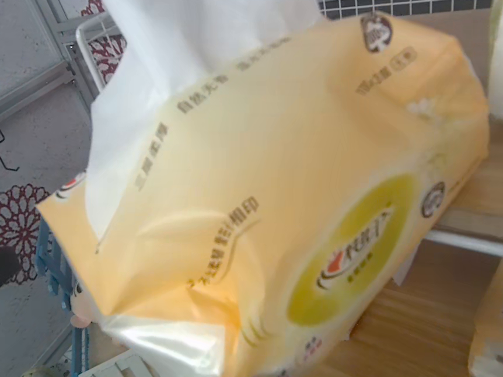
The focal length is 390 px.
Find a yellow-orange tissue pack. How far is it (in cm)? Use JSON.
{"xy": [211, 241], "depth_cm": 10.1}
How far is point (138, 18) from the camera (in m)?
0.12
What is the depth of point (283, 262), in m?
0.10
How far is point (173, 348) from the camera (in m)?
0.10
